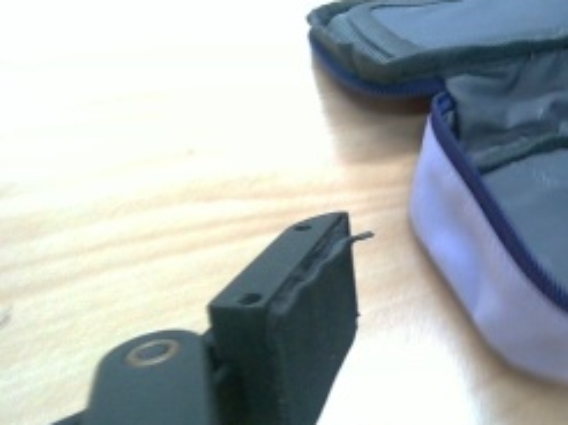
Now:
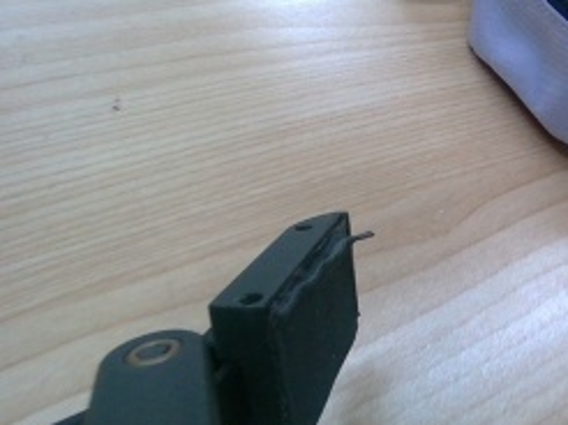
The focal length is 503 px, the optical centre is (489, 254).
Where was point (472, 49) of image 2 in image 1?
[411, 226]
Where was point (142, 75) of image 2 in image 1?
[42, 270]
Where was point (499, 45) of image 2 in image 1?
[437, 233]
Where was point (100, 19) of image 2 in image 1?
[3, 198]
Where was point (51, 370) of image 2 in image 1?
out of view
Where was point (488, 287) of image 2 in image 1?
out of view
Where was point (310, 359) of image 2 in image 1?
on the gripper
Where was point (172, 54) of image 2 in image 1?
[80, 241]
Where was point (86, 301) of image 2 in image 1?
out of view
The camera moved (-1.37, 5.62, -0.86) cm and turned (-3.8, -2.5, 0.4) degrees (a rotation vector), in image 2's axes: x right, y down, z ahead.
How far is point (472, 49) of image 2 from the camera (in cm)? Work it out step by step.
Match in image 1: (411, 226)
Lens distortion: small
Without the rotation = (411, 226) rotated by (3.8, 2.5, -0.4) degrees = (433, 193)
Disparity in y = 193 − 49 = 144 px
Pixels from centre = 193 − 254 = -61 px
Depth = (focal length × move down − pixels from centre × move ahead) / disparity = (503 × 5.62 − (-61) × (-0.86)) / 144 = (2826.86 − 52.46) / 144 = 2774.4 / 144 = 19.3 cm
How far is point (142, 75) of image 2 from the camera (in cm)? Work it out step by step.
Match in image 1: (42, 270)
Lens distortion: too large to triangulate
Depth by eye ≈ 16.8 cm
